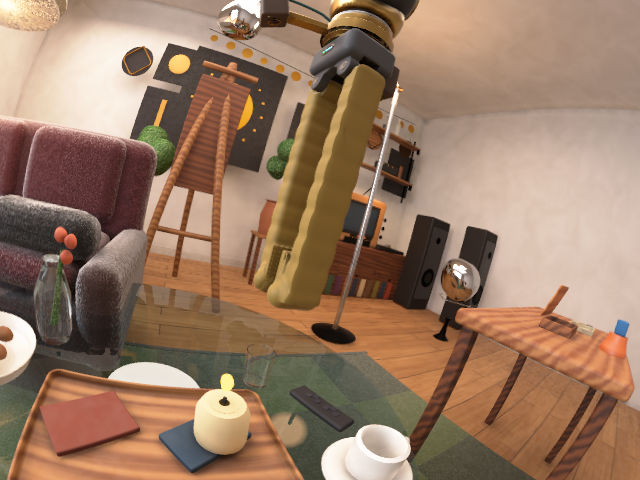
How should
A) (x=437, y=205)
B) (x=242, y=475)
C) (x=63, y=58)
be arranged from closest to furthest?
(x=242, y=475)
(x=63, y=58)
(x=437, y=205)

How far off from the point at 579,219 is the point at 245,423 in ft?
12.111

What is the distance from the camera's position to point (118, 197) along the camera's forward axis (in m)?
1.226

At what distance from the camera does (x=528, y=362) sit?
7.806 ft

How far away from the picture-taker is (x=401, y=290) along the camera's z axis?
3.890 m

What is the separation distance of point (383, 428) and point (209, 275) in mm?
2845

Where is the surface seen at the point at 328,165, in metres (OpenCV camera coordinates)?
(0.006, -0.052, 0.190)

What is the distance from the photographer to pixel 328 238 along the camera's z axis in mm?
202

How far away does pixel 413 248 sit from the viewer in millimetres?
3846

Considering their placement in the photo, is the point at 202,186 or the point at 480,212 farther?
the point at 480,212

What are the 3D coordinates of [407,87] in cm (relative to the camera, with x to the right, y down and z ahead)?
(135.2, -235.7, 374.5)

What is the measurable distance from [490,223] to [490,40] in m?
2.374

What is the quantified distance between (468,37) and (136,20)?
4036 mm

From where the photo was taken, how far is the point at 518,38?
178.1 centimetres

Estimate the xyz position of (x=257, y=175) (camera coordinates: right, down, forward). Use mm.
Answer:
(-825, -852, 3570)

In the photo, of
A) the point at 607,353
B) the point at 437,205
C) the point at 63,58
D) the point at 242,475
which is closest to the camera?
the point at 242,475

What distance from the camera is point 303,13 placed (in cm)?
253.6

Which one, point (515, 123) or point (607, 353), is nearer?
point (607, 353)

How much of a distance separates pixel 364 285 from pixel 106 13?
524.2 centimetres

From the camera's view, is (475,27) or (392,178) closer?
(475,27)

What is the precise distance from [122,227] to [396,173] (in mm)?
3688

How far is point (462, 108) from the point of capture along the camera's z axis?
12.316 feet

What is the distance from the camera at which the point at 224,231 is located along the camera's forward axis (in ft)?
11.526
